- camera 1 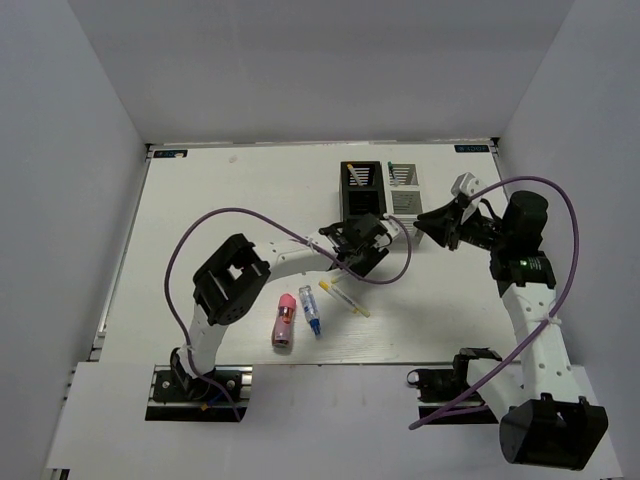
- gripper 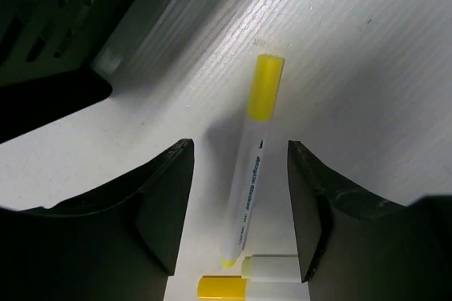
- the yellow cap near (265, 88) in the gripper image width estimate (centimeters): 1.2
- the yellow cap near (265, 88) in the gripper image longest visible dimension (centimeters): 3.3
